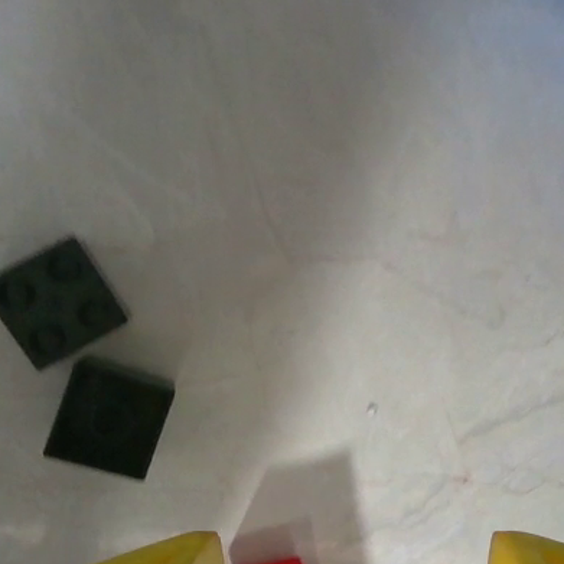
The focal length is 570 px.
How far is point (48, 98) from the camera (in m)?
0.18
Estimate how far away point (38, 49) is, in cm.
18.1
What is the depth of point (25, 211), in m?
0.18
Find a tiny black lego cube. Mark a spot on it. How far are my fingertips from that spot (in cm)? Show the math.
Where the fingertips would meet: pixel (355, 562), depth ≈ 9.3 cm
Tiny black lego cube: pixel (114, 410), depth ≈ 17.9 cm
Forward = object depth - fingertip depth = 17.9 - 9.3 = 8.6 cm
Right of the fingertips ≈ -7.6 cm
Down from the fingertips ≈ -1.5 cm
Total distance = √(forward² + right² + down²) = √(8.6² + (-7.6)² + (-1.5)²) = 11.6 cm
